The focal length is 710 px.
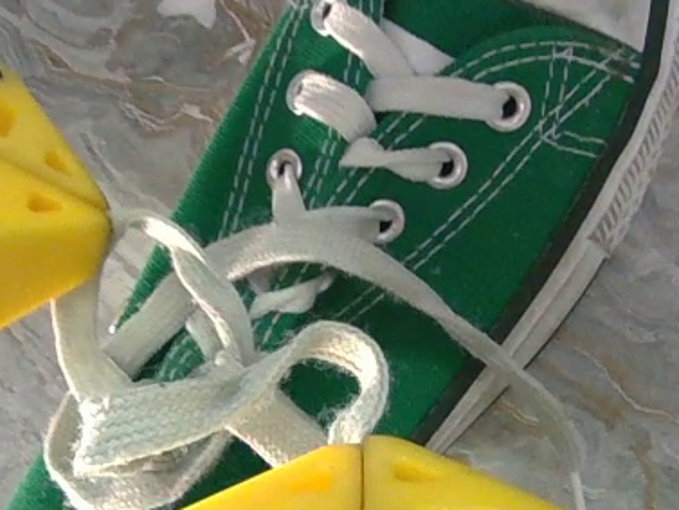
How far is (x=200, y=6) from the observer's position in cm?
20.9

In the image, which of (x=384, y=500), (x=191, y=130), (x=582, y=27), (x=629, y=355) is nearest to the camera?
(x=384, y=500)

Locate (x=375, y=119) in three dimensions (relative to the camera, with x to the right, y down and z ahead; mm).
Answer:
(7, -27, 141)

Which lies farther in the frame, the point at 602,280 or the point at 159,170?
the point at 159,170

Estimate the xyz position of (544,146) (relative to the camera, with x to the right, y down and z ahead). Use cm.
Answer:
(4.1, -2.1, 13.7)

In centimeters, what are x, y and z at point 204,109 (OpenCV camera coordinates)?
(-3.9, -4.3, 20.3)

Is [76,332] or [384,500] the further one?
[76,332]

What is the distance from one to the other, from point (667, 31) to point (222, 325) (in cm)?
10.4

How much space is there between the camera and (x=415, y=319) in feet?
0.469

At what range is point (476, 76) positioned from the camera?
13.6 cm

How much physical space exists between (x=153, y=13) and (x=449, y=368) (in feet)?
0.476

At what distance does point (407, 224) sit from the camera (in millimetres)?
144

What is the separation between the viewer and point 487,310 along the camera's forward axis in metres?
0.141

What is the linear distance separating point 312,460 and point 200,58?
0.150m

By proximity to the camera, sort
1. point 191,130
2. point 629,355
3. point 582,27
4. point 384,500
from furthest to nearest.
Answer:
point 191,130
point 629,355
point 582,27
point 384,500

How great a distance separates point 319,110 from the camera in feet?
0.465

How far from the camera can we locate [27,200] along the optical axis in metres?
0.123

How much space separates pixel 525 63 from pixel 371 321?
0.060 metres

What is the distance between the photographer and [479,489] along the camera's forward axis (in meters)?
0.077

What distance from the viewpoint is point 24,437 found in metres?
0.209

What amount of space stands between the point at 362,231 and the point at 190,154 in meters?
0.083

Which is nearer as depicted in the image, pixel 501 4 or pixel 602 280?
pixel 501 4
